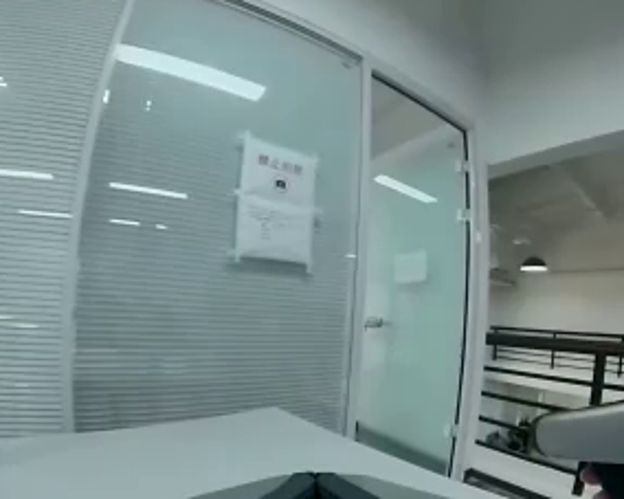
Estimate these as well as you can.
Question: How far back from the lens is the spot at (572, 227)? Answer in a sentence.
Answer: Measured from the camera, the spot at (572, 227) is 449 cm away.

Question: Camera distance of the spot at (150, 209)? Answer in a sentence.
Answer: The estimated depth of the spot at (150, 209) from the camera is 106 cm.

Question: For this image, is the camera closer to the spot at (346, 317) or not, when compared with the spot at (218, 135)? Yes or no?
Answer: no

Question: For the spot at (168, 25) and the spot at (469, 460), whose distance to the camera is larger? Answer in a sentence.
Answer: In this photo, of the spot at (168, 25) and the spot at (469, 460), the more distant one is the spot at (469, 460).

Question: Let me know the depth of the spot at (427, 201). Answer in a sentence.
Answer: The picture puts the spot at (427, 201) at a depth of 221 cm.

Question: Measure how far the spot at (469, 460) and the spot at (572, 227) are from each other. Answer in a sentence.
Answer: The distance from the spot at (469, 460) to the spot at (572, 227) is 445 cm.

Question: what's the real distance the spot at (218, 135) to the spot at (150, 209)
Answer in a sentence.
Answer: A straight line from the spot at (218, 135) to the spot at (150, 209) would be 38 cm long.

